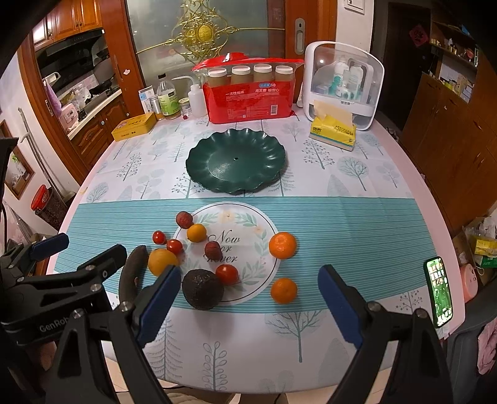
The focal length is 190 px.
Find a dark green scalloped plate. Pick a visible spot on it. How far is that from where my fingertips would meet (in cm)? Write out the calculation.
Where the fingertips would meet: pixel (250, 266), depth ~ 12.9 cm
Dark green scalloped plate: pixel (232, 162), depth ~ 44.9 cm
Forward = object depth - fingertip depth = 44.9 - 12.9 = 32.0 cm
Right of the fingertips ~ -4.3 cm
Down from the fingertips ~ -16.2 cm
Distance = sqrt(forward**2 + right**2 + down**2) = sqrt(32.0**2 + (-4.3)**2 + (-16.2)**2) = 36.1 cm
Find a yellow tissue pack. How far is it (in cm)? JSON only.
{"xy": [332, 126], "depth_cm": 45.6}
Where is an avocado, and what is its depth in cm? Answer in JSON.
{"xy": [202, 288], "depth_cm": 23.8}
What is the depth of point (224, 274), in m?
0.277
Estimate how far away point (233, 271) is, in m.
0.282
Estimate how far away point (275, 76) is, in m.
0.460
